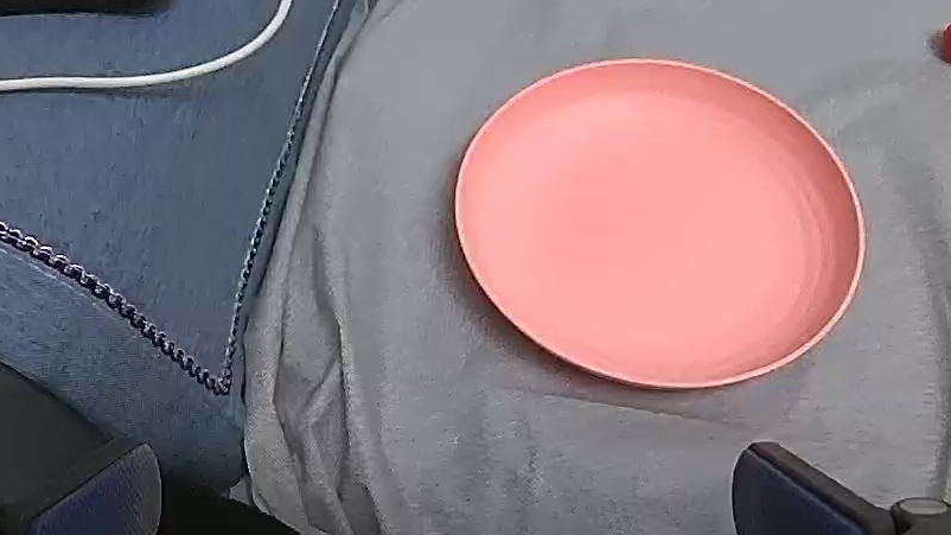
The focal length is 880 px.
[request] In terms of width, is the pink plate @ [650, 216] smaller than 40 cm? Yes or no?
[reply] yes
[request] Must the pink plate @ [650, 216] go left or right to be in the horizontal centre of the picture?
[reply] left
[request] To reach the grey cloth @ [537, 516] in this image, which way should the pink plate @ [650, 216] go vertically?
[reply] down
